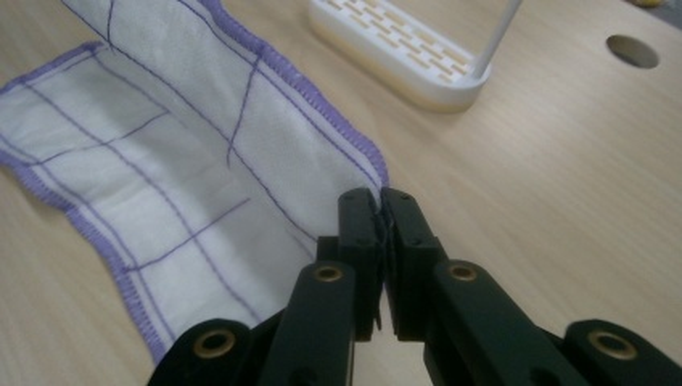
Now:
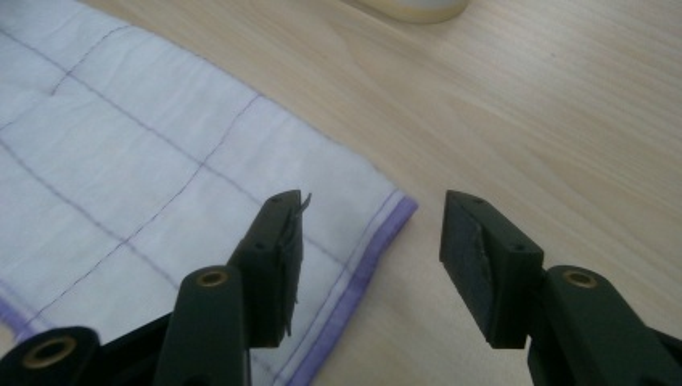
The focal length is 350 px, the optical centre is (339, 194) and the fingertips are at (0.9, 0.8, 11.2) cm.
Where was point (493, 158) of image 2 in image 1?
[474, 230]
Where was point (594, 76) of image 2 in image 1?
[561, 178]
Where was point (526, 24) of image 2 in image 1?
[516, 127]
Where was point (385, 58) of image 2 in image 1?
[403, 136]
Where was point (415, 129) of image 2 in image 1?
[418, 196]
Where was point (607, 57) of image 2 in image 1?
[573, 164]
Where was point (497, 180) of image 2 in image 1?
[474, 248]
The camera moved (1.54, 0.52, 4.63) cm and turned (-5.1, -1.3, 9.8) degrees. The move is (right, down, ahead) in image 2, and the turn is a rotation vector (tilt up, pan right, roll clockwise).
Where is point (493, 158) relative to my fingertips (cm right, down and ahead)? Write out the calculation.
In image 1: (474, 230)
Lens distortion: small
With the camera's turn undone = (474, 230) rotated by (5.1, 1.3, -9.8) degrees = (484, 175)
Shift in y = 175 - 158 = 17 px
Pixels from centre = 175 - 194 = -19 px
Depth = (focal length * move down - pixels from centre * move ahead) / shift = (350 * 0.52 - (-19) * 4.63) / 17 = (182 - (-87.97)) / 17 = 269.97 / 17 = 15.9 cm
Right of the camera = (x - centre x) * depth / focal length = (493 - 339) * 15.9 / 350 = 7.0 cm
Down from the camera = (y - centre y) * depth / focal length = (158 - 194) * 15.9 / 350 = -1.6 cm
Offset = (right, down, depth) - fingertips = (7.0, -1.6, 15.9) - (0.9, 0.8, 11.2) = (6.1, -2.4, 4.7) cm
Would closing now pinch that exact spot? no
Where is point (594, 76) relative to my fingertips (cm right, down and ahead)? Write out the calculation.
In image 1: (561, 178)
Lens distortion: small
With the camera's turn undone = (561, 178) rotated by (5.1, 1.3, -9.8) degrees = (566, 107)
Shift in y = 107 - 76 = 31 px
Pixels from centre = 107 - 194 = -87 px
Depth = (focal length * move down - pixels from centre * move ahead) / shift = (350 * 0.52 - (-87) * 4.63) / 31 = (182 - (-402.81)) / 31 = 584.81 / 31 = 18.9 cm
Right of the camera = (x - centre x) * depth / focal length = (594 - 339) * 18.9 / 350 = 13.8 cm
Down from the camera = (y - centre y) * depth / focal length = (76 - 194) * 18.9 / 350 = -6.4 cm
Offset = (right, down, depth) - fingertips = (13.8, -6.4, 18.9) - (0.9, 0.8, 11.2) = (12.9, -7.2, 7.7) cm
Would closing now pinch that exact spot? no
